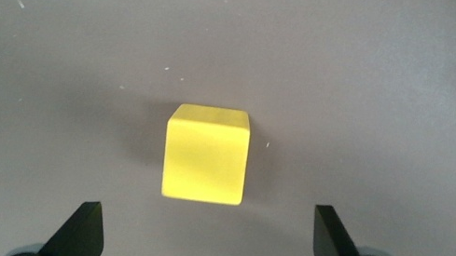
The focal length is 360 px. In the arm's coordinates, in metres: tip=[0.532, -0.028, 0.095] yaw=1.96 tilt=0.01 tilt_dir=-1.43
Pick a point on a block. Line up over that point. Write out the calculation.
Block: pixel (205, 153)
Spot straight below the gripper: (217, 173)
Offset right in the picture ≈ -0.007 m
Offset up in the picture ≈ 0.013 m
Picture right, in the arm's axes = (cos(yaw), sin(yaw)) = (cos(1.96), sin(1.96)) = (-0.379, 0.925)
Picture up, in the arm's axes = (-sin(yaw), cos(yaw)) = (-0.925, -0.379)
Move = offset right × picture right + offset up × picture up = -0.007 × (-0.379, 0.925) + 0.013 × (-0.925, -0.379) = (-0.009, -0.011) m
Target = tip + move = (0.532, -0.028) + (-0.009, -0.011) = (0.523, -0.039) m
Length of the move = √((-0.009)² + (-0.011)²) = 0.014 m
Lined up already (within 0.02 m)? 0.014 < 0.02, so yes
